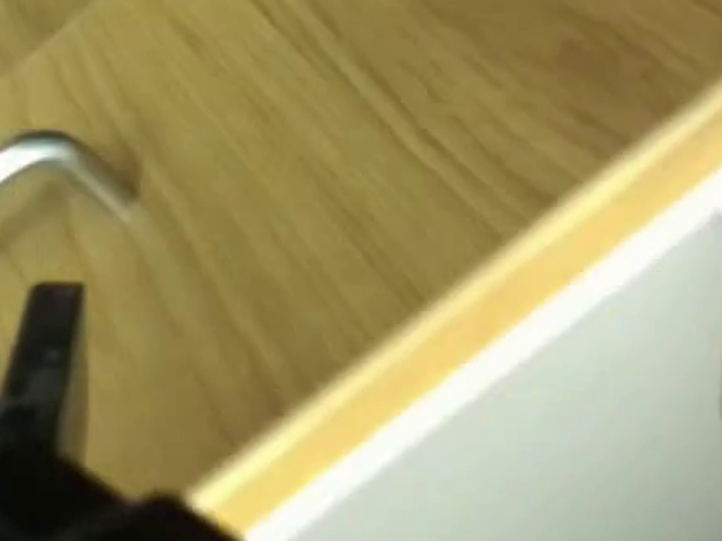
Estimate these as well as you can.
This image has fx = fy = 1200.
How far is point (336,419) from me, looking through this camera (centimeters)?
21 centimeters.

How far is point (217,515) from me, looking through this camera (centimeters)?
21 centimeters.

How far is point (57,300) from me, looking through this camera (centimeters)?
14 centimeters.

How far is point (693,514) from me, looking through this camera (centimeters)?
53 centimeters.

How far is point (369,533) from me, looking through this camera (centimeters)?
45 centimeters.

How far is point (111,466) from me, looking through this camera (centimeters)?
22 centimeters.

